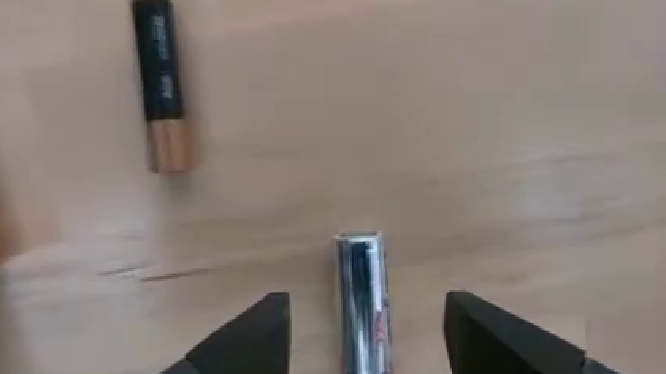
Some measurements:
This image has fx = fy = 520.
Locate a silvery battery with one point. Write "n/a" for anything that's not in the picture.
(360, 327)
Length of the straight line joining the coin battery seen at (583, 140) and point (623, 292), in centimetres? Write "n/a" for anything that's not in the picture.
n/a
